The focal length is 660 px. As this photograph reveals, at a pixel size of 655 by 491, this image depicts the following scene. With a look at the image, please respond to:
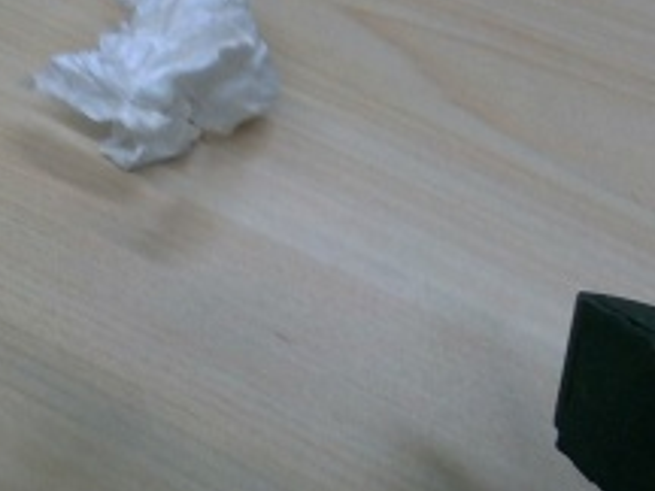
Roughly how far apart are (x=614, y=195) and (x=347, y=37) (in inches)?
2.74

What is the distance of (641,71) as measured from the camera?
17.7 cm

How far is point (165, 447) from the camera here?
109 mm

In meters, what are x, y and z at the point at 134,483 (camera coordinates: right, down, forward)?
(-0.032, 0.040, 0.105)

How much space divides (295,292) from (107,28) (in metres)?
0.081

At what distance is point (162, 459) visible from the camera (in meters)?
0.108

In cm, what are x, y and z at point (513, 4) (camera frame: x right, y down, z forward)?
(4.6, -6.1, 18.2)

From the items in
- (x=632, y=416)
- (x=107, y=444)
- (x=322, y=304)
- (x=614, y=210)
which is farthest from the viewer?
(x=614, y=210)

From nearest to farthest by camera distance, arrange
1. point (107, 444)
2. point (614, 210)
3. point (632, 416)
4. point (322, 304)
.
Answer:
point (632, 416)
point (107, 444)
point (322, 304)
point (614, 210)

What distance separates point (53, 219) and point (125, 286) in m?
0.022

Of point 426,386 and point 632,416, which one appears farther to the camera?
point 426,386

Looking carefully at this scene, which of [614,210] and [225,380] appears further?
[614,210]

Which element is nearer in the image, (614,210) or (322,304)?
(322,304)

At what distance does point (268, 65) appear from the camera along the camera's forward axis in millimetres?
135

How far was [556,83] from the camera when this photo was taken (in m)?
0.170

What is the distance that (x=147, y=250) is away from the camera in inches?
5.00

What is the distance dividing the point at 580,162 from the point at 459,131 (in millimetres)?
27

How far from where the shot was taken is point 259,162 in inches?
5.61

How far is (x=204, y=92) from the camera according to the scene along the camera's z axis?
0.128 meters

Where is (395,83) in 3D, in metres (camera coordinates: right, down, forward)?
(0.015, -0.038, 0.161)

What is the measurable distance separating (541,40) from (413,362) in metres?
0.094

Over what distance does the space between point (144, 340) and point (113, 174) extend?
38 mm

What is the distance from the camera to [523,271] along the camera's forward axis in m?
0.141
